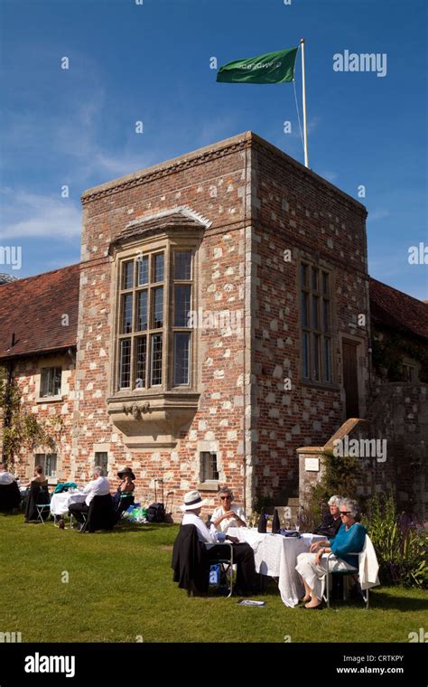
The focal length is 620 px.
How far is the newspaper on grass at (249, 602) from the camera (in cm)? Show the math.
Endpoints: (237, 602), (265, 604)
True size ≈ 35.0 cm
Size in pixels = √((265 − 237)² + (604 − 602)²) = 28 px
Distance = focal length × true size / size in pixels = 620 × 35.0 / 28 = 775.0 cm
